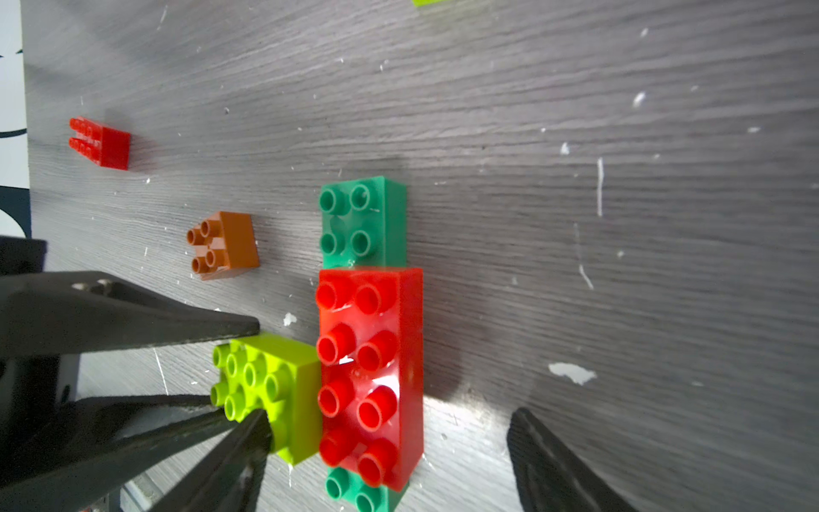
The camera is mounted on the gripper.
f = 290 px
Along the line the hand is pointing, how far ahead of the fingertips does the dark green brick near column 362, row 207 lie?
~0.041 meters

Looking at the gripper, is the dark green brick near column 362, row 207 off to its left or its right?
left

